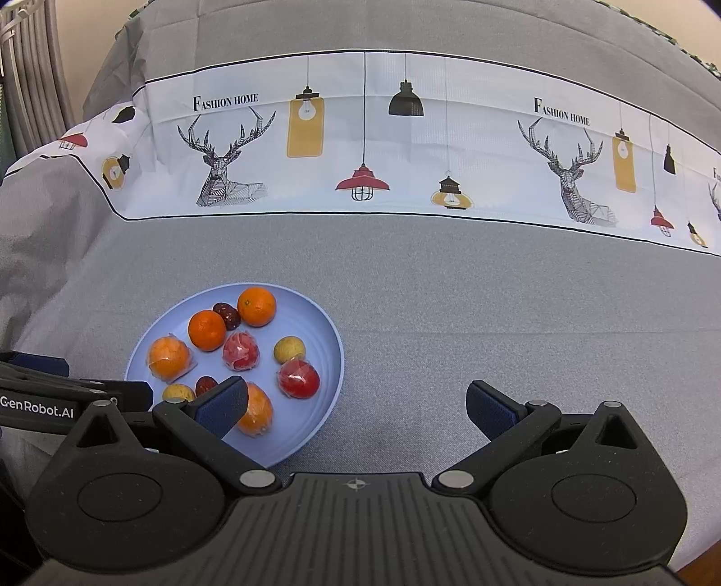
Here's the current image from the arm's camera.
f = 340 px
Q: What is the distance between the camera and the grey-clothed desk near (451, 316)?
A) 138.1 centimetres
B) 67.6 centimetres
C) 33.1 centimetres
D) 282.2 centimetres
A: C
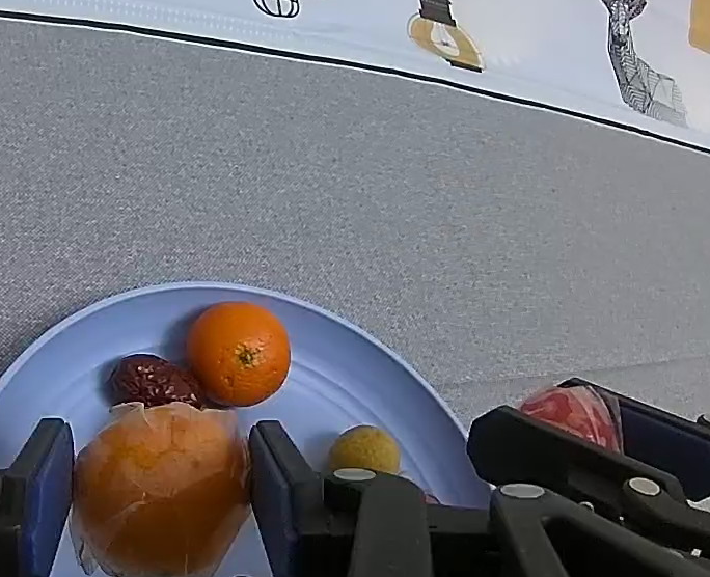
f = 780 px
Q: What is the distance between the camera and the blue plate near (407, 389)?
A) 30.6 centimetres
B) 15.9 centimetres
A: A
